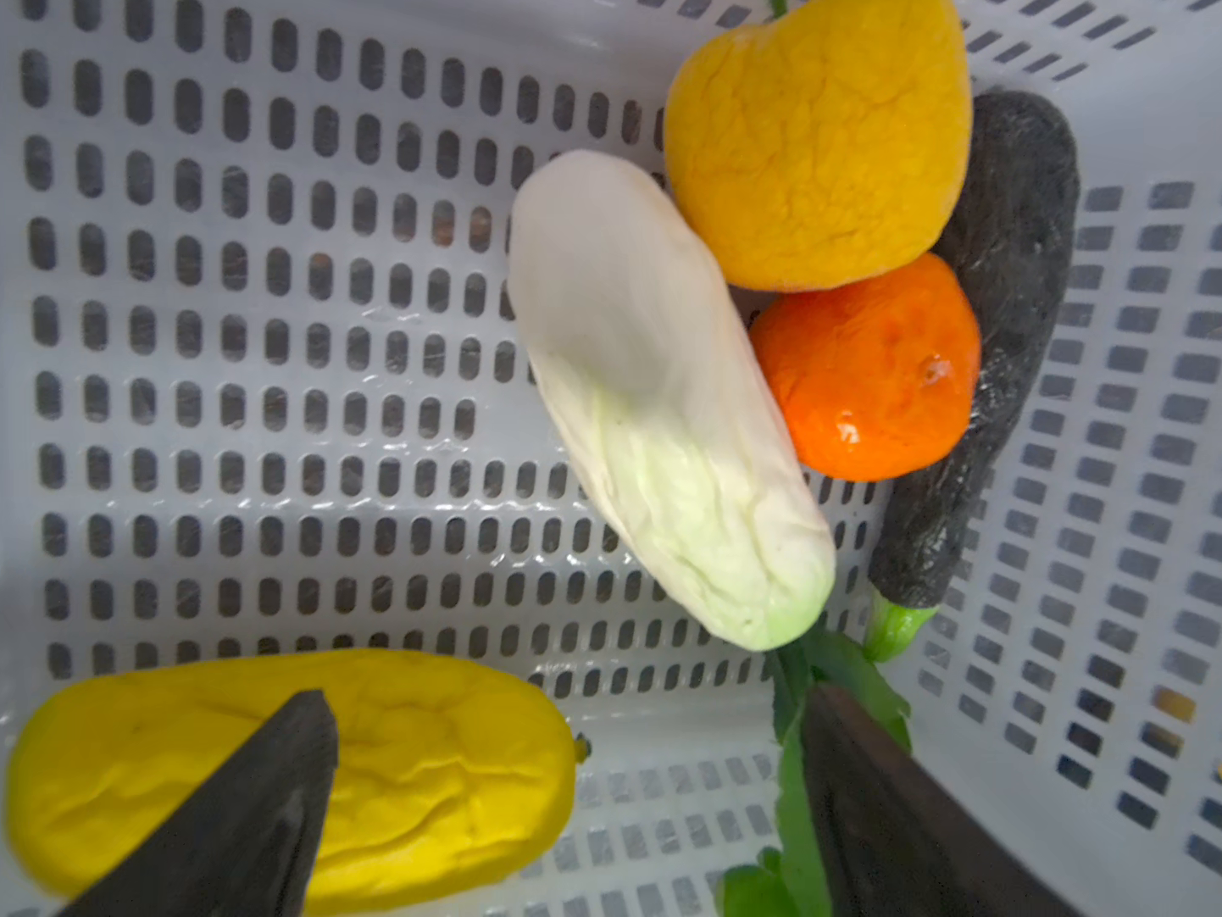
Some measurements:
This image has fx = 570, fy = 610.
At what distance from the camera does the orange at pixel (865, 350) appear? No need to be exact. -> The estimated depth of the orange at pixel (865, 350) from the camera is 0.13 meters.
whats closer to the camera the white vegetable at pixel (662, 406) or the dark eggplant at pixel (1007, 236) -> For the white vegetable at pixel (662, 406) versus the dark eggplant at pixel (1007, 236), closer to the camera is the white vegetable.
Edge to edge, how wide is the white vegetable at pixel (662, 406)? No need to be exact. -> From the image, the width of the white vegetable at pixel (662, 406) is estimated at 0.05 meters.
The white vegetable at pixel (662, 406) length? No need to be exact. -> The true length of the white vegetable at pixel (662, 406), not its pixel size, is 0.12 meters.
